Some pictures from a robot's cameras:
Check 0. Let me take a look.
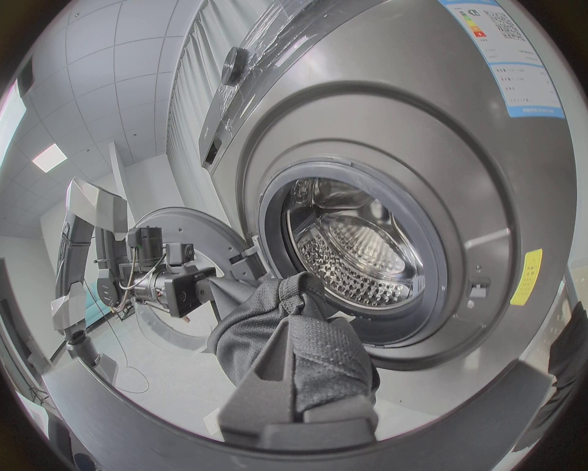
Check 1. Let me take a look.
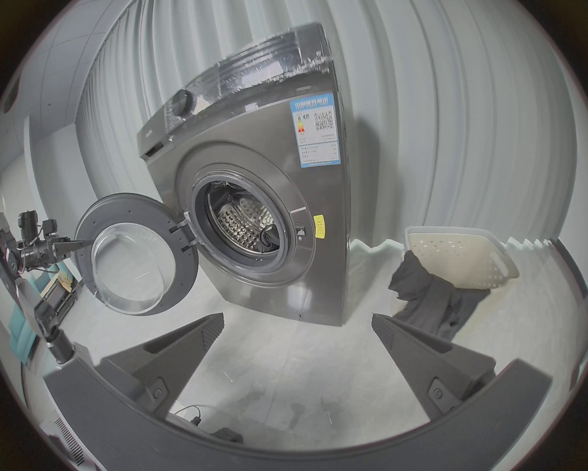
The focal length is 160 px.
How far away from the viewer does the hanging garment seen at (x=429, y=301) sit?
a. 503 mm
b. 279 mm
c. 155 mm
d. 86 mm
b. 279 mm
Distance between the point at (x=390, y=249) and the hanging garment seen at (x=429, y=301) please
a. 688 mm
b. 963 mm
a. 688 mm
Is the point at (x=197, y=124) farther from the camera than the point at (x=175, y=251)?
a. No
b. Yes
a. No
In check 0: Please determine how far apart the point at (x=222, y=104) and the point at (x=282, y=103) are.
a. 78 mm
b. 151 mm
b. 151 mm
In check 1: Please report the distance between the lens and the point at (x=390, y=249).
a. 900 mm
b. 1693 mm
a. 900 mm
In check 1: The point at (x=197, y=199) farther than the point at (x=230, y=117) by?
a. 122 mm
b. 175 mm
b. 175 mm
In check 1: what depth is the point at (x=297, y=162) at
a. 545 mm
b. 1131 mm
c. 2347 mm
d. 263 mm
d. 263 mm
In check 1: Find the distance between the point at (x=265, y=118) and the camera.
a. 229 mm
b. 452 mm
a. 229 mm
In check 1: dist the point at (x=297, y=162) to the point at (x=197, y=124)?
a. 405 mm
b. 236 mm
b. 236 mm
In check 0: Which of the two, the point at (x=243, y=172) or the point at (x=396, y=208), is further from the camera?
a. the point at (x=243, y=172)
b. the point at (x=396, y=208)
a. the point at (x=243, y=172)
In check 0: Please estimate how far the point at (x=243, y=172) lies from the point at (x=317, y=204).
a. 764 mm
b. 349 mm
b. 349 mm
